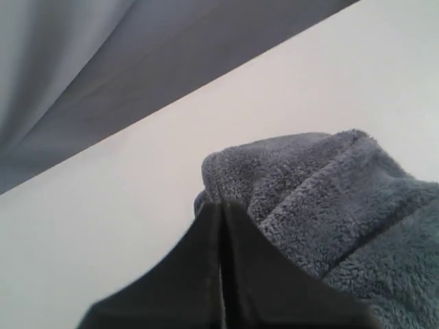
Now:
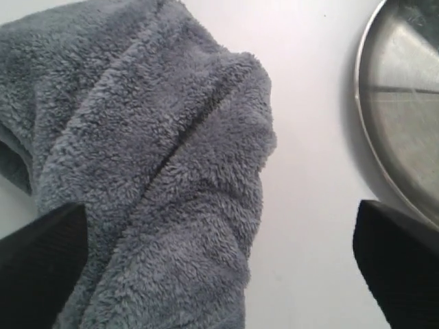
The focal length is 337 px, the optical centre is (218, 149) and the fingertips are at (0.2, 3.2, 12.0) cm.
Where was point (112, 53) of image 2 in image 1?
[313, 167]
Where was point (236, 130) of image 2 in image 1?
[418, 245]
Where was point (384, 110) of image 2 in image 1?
out of view
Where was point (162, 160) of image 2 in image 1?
[341, 255]
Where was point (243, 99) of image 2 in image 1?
[428, 219]
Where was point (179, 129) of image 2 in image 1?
[360, 233]
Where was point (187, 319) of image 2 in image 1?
out of view
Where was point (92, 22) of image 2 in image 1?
[302, 146]
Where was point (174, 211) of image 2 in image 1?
[346, 302]
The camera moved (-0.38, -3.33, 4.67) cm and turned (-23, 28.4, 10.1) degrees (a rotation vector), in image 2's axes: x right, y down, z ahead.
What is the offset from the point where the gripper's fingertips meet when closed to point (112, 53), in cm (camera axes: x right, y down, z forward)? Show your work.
Same point in image 1: (313, 167)
Lens distortion: small
Without the rotation = (313, 167) rotated by (23, -28.4, -10.1) degrees = (130, 22)
Shift in y = 22 - 53 = -31 px
Pixels from centre = 22 - 149 = -127 px
Depth = (focal length × move down - pixels from centre × move ahead) / shift = (337 × (-3.33) - (-127) × 4.67) / (-31) = (-1122.21 - (-593.09)) / (-31) = -529.12 / (-31) = 17.1 cm
Right of the camera = (x - centre x) × depth / focal length = (112 - 218) × 17.1 / 337 = -5.4 cm
Down from the camera = (y - centre y) × depth / focal length = (53 - 149) × 17.1 / 337 = -4.9 cm
Offset = (right, down, depth) - fingertips = (-5.4, -4.9, 17.1) - (0.2, 3.2, 12.0) = (-5.6, -8.1, 5.1) cm
Between the fingers? no
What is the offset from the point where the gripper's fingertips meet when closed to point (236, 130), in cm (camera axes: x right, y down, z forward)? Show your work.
Same point in image 1: (418, 245)
Lens distortion: small
Without the rotation = (418, 245) rotated by (23, -28.4, -10.1) degrees = (229, 84)
Shift in y = 84 - 130 = -46 px
Pixels from centre = 84 - 149 = -65 px
Depth = (focal length × move down - pixels from centre × move ahead) / shift = (337 × (-3.33) - (-65) × 4.67) / (-46) = (-1122.21 - (-303.55)) / (-46) = -818.66 / (-46) = 17.8 cm
Right of the camera = (x - centre x) × depth / focal length = (236 - 218) × 17.8 / 337 = 1.0 cm
Down from the camera = (y - centre y) × depth / focal length = (130 - 149) × 17.8 / 337 = -1.0 cm
Offset = (right, down, depth) - fingertips = (1.0, -1.0, 17.8) - (0.2, 3.2, 12.0) = (0.8, -4.2, 5.8) cm
Between the fingers? no
